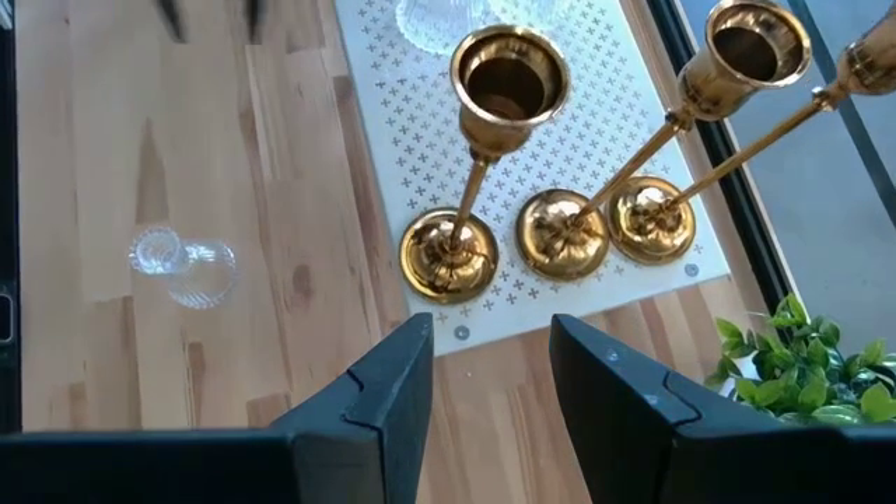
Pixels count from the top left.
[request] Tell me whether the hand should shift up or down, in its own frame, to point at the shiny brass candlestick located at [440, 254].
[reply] down
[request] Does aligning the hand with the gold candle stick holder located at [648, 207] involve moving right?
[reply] yes
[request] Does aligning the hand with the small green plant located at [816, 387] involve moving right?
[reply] yes
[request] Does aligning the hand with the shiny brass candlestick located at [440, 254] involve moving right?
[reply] no
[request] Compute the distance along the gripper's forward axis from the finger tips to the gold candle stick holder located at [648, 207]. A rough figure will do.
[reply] 0.21 metres
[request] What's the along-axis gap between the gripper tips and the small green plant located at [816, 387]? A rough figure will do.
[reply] 0.18 metres
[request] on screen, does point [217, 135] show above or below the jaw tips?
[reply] above
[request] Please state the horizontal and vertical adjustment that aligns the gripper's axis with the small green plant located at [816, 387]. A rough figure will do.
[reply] 0.25 metres right and 0.15 metres down
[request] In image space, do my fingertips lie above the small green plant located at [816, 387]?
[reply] yes
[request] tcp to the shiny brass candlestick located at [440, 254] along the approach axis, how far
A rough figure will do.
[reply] 0.18 metres
